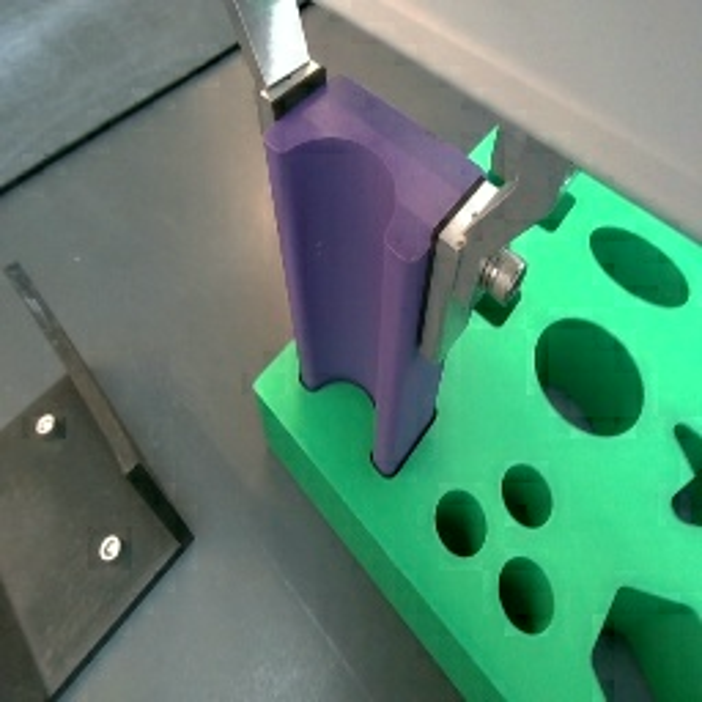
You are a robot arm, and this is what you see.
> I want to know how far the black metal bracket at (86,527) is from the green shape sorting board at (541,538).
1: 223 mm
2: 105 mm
1: 223 mm
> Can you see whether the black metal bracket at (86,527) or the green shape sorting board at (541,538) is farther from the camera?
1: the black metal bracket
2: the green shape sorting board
1: the black metal bracket
